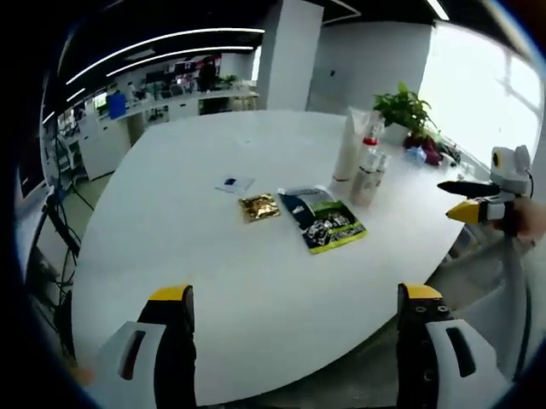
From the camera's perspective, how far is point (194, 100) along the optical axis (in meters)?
1.669

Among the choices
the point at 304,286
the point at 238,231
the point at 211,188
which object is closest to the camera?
the point at 304,286

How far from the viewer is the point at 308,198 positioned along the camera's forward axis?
0.354 metres

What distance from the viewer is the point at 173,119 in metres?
1.655

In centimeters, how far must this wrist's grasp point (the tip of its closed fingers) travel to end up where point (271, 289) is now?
10.2

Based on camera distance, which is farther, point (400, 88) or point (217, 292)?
point (400, 88)

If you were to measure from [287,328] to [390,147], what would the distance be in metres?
0.924

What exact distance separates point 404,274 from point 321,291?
151 millimetres

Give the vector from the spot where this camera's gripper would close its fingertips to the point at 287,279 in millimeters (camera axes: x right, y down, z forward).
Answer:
(-2, 40, 101)

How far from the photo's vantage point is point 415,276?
0.785 ft

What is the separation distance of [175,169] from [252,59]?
18.996 ft

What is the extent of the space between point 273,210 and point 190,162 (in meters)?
0.294

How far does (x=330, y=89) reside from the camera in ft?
8.649

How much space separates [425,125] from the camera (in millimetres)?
771

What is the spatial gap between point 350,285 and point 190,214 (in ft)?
0.935

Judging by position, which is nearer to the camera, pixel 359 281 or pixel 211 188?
pixel 359 281

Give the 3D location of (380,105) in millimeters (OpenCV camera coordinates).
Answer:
(523, -617, 840)

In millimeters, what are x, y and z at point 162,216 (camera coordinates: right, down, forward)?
(-237, 13, 270)

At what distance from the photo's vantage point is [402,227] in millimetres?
333

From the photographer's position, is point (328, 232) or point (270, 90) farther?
point (270, 90)

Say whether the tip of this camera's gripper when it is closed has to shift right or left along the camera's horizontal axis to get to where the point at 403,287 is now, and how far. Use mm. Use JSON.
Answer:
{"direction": "right", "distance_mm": 73}

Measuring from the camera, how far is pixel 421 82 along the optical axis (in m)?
1.404

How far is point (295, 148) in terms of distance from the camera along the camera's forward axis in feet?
1.819

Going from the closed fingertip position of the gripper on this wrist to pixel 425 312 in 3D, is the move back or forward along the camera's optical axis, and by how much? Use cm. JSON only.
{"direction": "back", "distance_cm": 6.5}

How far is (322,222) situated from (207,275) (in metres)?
0.203

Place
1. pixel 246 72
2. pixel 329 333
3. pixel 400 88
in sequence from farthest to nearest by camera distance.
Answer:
pixel 246 72
pixel 400 88
pixel 329 333

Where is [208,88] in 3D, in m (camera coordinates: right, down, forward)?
(-1.727, -2.541, 2.838)
